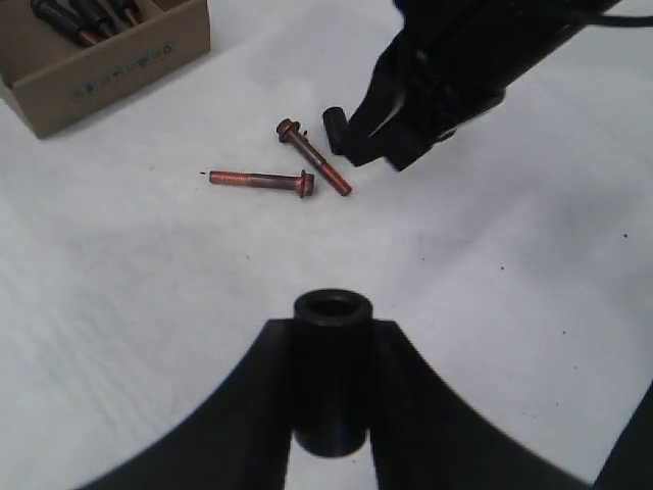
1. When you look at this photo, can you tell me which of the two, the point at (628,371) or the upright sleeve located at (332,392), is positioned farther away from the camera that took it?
The point at (628,371) is more distant.
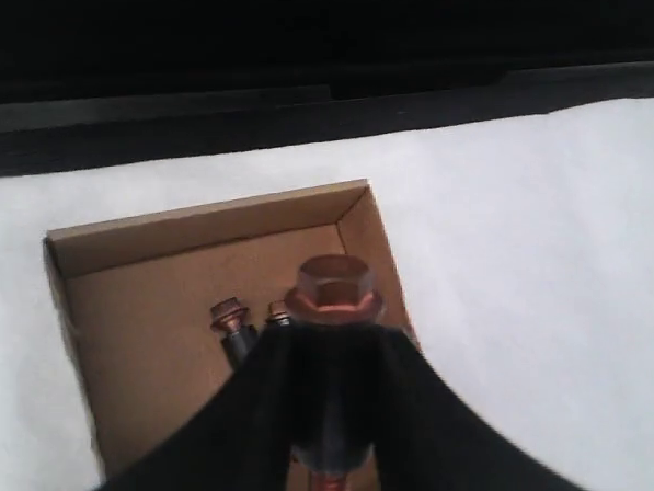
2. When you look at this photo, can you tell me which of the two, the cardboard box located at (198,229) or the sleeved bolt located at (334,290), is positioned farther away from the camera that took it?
The cardboard box is more distant.
